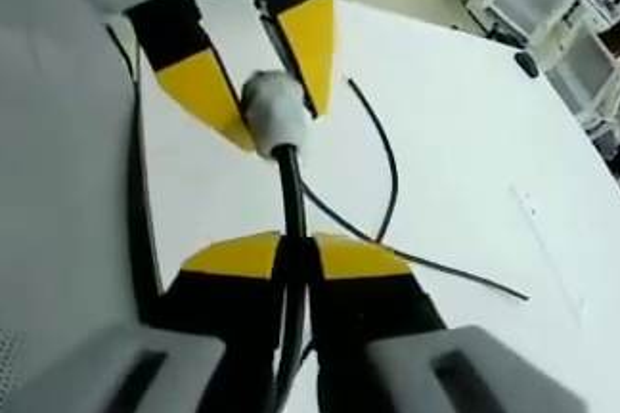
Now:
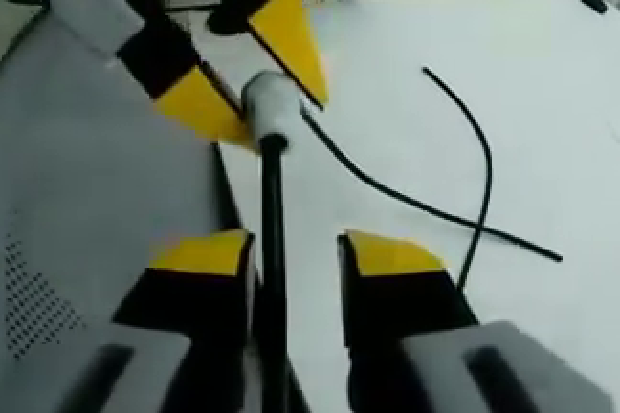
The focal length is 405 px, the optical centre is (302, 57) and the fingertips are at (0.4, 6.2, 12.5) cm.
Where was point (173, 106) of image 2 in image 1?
[174, 83]
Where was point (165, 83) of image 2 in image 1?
[173, 58]
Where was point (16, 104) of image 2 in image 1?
out of view
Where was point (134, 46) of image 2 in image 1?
[148, 10]
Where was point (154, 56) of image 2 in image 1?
[168, 29]
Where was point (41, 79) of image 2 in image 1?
out of view
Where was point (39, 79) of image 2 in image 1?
out of view
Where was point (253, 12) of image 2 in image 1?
[284, 9]
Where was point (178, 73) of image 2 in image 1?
[190, 52]
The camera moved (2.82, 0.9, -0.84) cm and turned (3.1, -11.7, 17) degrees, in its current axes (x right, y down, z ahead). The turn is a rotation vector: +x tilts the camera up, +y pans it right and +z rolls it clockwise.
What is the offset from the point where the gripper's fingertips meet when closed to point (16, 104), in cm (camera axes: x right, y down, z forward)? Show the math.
In image 1: out of view, so can't triangulate
Depth ~ 17.0 cm
Right of the camera ~ -14.8 cm
Down from the camera ~ 2.4 cm
From the fingertips = (right, down, depth) - fingertips = (-14.8, 2.4, 17.0) - (0.4, 6.2, 12.5) = (-15.2, -3.8, 4.5) cm
Between the fingers? no
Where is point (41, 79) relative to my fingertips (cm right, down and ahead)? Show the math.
In image 1: out of view, so can't triangulate
Depth ~ 20.0 cm
Right of the camera ~ -15.2 cm
Down from the camera ~ 1.3 cm
From the fingertips = (right, down, depth) - fingertips = (-15.2, 1.3, 20.0) - (0.4, 6.2, 12.5) = (-15.6, -4.9, 7.5) cm
Between the fingers? no
